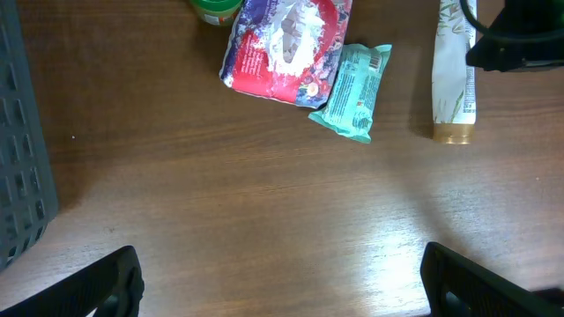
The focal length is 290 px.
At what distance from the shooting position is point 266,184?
15.65 inches

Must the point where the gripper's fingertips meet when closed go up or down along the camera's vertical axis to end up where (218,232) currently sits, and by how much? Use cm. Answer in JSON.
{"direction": "down", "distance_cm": 6.9}

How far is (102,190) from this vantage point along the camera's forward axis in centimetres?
37.0

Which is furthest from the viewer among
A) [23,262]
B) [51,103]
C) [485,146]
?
[485,146]

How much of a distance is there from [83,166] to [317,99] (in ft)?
1.009

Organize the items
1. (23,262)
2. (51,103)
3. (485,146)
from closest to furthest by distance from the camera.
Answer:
(51,103) → (23,262) → (485,146)

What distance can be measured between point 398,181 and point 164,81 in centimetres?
35.2

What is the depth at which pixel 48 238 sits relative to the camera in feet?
1.216

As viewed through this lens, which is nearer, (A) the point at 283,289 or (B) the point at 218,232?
(B) the point at 218,232

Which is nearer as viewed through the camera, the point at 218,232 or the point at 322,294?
the point at 218,232

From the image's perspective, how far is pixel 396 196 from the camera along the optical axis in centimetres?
42.6

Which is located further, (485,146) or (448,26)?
(485,146)

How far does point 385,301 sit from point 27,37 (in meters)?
0.606

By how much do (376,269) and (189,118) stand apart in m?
0.356

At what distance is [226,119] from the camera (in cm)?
37.6

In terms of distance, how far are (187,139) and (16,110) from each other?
178mm

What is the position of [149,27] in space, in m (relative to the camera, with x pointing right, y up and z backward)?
(-0.164, 0.161, -0.346)

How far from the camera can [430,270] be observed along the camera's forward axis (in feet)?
0.296

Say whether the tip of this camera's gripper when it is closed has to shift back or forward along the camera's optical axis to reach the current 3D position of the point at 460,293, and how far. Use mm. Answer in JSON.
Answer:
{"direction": "back", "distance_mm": 20}

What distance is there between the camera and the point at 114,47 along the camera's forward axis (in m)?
0.345

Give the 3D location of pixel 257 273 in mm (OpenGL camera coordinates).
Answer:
(-38, -167, -418)

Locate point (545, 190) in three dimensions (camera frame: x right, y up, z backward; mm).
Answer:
(425, -51, -459)

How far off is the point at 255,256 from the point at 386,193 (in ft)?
0.701

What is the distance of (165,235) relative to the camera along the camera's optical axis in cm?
39.1

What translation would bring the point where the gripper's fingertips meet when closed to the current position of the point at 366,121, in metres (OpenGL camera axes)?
(0.106, 0.081, -0.268)

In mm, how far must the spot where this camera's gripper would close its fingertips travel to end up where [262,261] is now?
341

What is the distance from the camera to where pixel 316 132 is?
39.4cm
